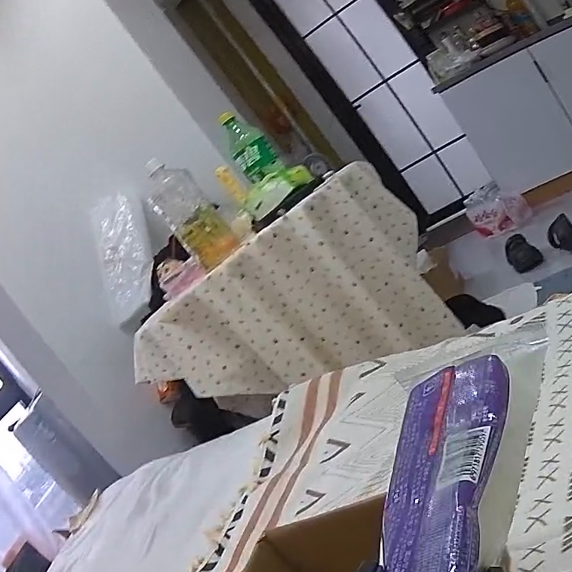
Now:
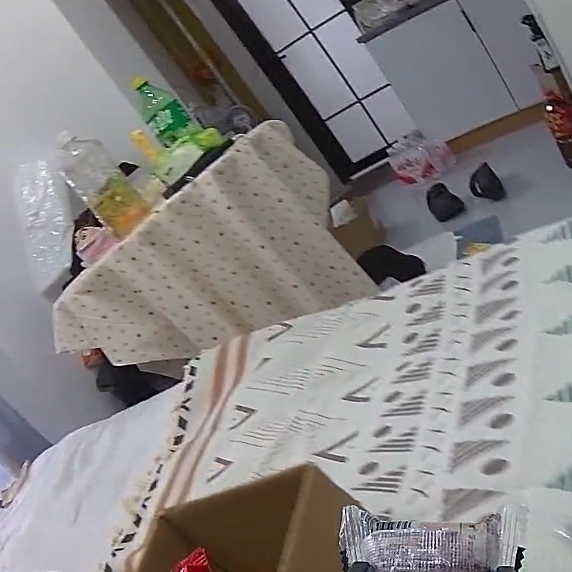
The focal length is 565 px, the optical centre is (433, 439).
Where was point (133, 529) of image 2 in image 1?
[215, 558]
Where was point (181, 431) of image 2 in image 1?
[268, 463]
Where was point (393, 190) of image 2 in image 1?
[470, 242]
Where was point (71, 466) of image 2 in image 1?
[146, 496]
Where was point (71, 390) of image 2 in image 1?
[146, 424]
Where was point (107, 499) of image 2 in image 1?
[186, 528]
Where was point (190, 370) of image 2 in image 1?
[279, 404]
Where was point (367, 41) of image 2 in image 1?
[442, 91]
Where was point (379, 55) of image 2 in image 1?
[453, 105]
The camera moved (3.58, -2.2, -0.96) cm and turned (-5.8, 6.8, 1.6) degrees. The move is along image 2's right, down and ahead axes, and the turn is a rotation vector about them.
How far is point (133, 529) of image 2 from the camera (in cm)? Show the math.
Same point in image 1: (215, 558)
Lens distortion: too large to triangulate
Depth by eye ≈ 62.0 cm
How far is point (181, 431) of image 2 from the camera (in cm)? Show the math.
Same point in image 1: (268, 463)
Lens distortion: too large to triangulate
Depth by eye ≈ 72.0 cm
